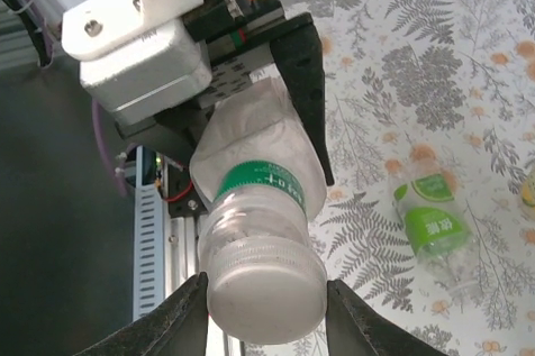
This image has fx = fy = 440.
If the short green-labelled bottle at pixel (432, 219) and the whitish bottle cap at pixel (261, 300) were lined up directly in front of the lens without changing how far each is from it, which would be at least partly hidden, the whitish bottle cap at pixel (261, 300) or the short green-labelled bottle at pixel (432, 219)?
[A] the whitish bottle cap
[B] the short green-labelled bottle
B
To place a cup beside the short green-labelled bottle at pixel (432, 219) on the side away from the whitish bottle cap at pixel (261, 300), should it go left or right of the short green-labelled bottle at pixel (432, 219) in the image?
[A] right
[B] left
A
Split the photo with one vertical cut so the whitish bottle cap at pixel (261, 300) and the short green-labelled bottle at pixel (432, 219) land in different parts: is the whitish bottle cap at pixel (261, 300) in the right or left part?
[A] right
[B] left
B
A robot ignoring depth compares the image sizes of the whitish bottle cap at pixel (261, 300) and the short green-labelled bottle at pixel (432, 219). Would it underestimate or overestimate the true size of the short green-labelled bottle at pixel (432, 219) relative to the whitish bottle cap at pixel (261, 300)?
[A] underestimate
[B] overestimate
A
